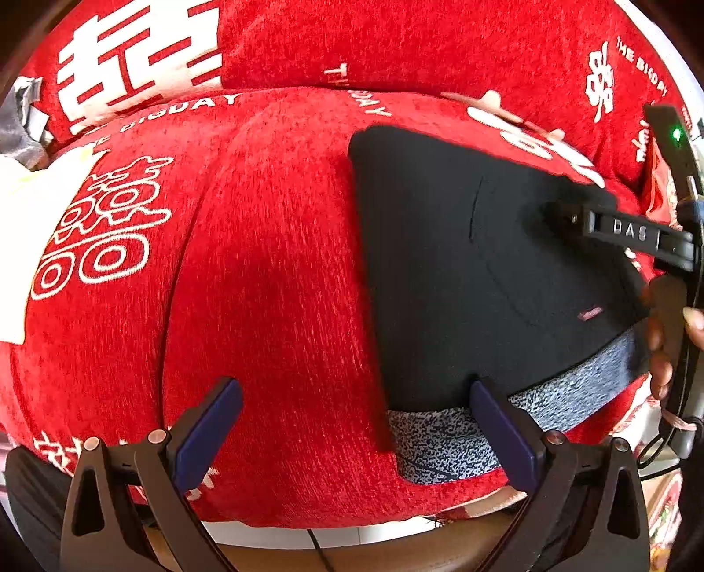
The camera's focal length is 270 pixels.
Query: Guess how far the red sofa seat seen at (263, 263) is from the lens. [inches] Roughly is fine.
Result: Approximately 7 in
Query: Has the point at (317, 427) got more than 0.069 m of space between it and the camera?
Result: Yes
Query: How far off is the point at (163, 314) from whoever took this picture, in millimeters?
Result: Approximately 163 mm
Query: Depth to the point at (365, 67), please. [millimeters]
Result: Approximately 290 mm
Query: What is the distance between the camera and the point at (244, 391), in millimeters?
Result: Approximately 143 mm
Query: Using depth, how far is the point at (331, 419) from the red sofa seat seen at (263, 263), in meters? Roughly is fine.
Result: Approximately 0.11 m
